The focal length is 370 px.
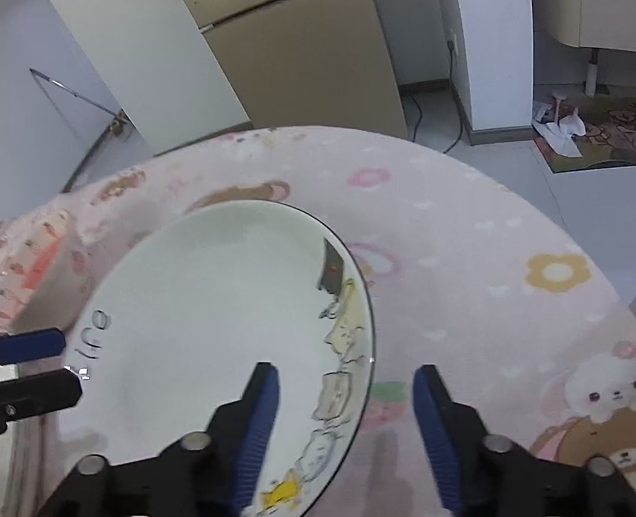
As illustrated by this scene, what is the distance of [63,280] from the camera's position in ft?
0.769

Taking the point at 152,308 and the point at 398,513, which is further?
the point at 152,308

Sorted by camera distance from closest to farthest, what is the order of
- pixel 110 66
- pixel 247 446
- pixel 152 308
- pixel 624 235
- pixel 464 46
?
pixel 247 446 < pixel 152 308 < pixel 624 235 < pixel 464 46 < pixel 110 66

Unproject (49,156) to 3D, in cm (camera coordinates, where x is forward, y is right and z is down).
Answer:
(237.0, -225.7, -87.9)

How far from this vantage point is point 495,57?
38.58 inches

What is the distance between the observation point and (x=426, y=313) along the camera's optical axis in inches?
6.78

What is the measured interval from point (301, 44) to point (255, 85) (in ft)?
0.726

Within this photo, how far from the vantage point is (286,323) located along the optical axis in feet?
0.640

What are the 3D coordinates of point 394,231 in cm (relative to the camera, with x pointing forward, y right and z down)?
(20.9, 4.4, -1.6)

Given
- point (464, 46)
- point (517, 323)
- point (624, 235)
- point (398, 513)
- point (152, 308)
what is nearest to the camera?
point (398, 513)

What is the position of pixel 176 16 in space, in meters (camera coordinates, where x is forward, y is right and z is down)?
(1.334, -0.672, -1.130)

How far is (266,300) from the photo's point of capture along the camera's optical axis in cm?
20.9

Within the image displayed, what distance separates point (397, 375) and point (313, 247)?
7.7 centimetres

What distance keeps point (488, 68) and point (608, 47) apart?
0.491 meters

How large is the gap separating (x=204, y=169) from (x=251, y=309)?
176 mm

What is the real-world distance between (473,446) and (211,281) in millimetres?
194

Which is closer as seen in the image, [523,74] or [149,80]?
[523,74]

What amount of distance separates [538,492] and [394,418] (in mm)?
97

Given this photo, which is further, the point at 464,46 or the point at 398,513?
the point at 464,46

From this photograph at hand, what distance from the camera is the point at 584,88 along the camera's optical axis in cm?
127.1

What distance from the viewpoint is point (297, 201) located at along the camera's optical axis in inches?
9.93

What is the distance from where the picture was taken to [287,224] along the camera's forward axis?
0.200 m

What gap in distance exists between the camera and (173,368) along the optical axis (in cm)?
20.2
